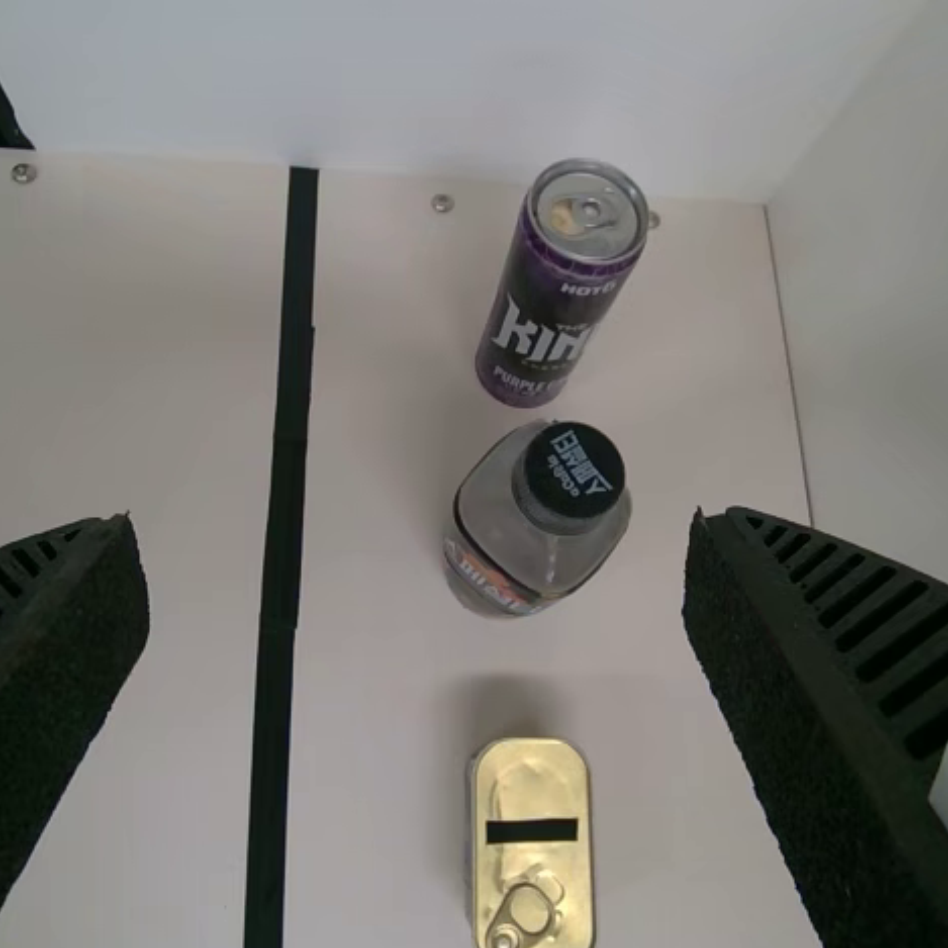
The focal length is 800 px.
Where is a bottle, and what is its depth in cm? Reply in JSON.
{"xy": [544, 506], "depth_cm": 28.4}
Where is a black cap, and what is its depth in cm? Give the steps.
Location: (573, 459)
Opposite edges: (524, 470), (623, 470)
Size in pixels = 623 − 524 = 99 px
Physical size ≈ 3.7 cm
Depth = focal length × physical size ÷ size in pixels = 800 × 3.7 ÷ 99 = 29.9 cm
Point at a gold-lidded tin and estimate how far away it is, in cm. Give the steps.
Location: (532, 799)
Opposite edges: (470, 856), (591, 852)
Size in pixels = √((591 − 470)² + (856 − 852)²) = 121 px
Physical size ≈ 5.6 cm
Depth = focal length × physical size ÷ size in pixels = 800 × 5.6 ÷ 121 = 37.0 cm
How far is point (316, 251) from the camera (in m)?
0.49
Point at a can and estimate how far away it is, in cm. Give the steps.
Location: (585, 217)
Opposite edges: (503, 267), (613, 301)
Size in pixels = √((613 − 503)² + (301 − 267)²) = 115 px
Physical size ≈ 5.4 cm
Depth = focal length × physical size ÷ size in pixels = 800 × 5.4 ÷ 115 = 37.6 cm
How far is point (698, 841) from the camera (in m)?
0.41
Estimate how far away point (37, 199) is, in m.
0.47
